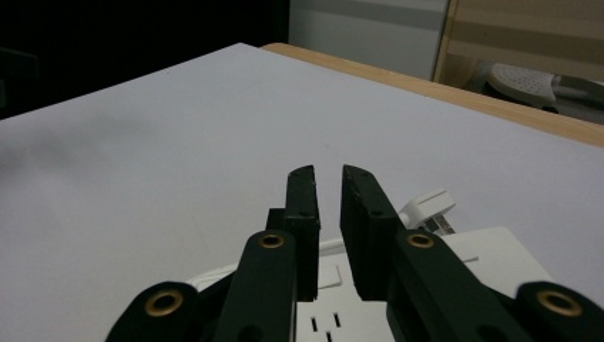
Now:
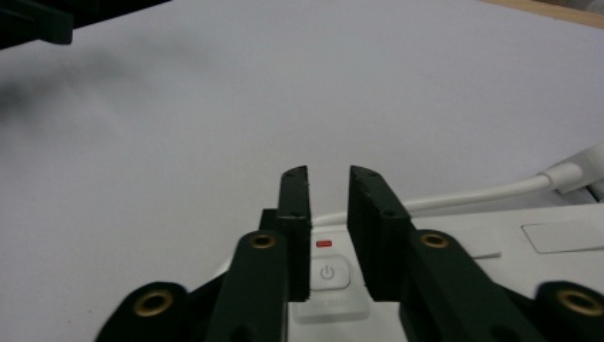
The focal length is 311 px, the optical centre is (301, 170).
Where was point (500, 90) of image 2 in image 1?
[378, 155]
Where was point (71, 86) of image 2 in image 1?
[21, 164]
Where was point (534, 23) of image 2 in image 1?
[412, 99]
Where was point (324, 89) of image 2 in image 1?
[244, 159]
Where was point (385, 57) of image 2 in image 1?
[296, 130]
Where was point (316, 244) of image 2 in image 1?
hidden
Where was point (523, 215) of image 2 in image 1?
hidden
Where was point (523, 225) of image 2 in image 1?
hidden
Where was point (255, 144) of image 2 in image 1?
[183, 210]
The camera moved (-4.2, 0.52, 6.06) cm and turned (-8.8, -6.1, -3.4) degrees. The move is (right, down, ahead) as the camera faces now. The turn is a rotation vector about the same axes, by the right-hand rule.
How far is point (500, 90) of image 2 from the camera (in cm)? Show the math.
Same point in image 1: (378, 155)
Lens distortion: small
Without the rotation = (378, 155) rotated by (8.8, 6.1, 3.4) degrees = (418, 111)
Disparity in x = 418 - 500 = -82 px
Pixels from centre = 418 - 301 = 117 px
Depth = (focal length * move right - pixels from centre * move ahead) / disparity = (311 * (-4.2) - 117 * 6.06) / (-82) = (-1306.2 - 709.02) / (-82) = -2015.22 / (-82) = 24.6 cm
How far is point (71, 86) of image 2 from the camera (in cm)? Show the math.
Same point in image 1: (21, 164)
Lens distortion: small
Without the rotation = (21, 164) rotated by (8.8, 6.1, 3.4) degrees = (74, 104)
Disparity in y = 104 - 86 = 18 px
Pixels from centre = 104 - 170 = -66 px
Depth = (focal length * move down - pixels from centre * move ahead) / disparity = (311 * 0.52 - (-66) * 6.06) / 18 = (161.72 - (-399.96)) / 18 = 561.68 / 18 = 31.2 cm
